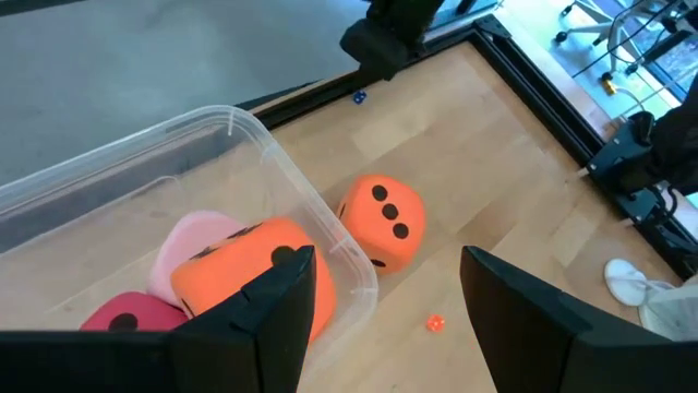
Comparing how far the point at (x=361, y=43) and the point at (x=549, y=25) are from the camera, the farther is the point at (x=549, y=25).
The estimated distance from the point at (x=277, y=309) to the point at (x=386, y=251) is 27.7 cm.
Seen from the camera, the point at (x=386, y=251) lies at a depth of 34.2 cm.
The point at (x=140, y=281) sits 32.2 cm from the camera.
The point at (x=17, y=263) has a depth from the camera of 29.7 cm.
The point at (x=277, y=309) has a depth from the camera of 7.0 cm.
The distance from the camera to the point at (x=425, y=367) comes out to 38.3 cm.
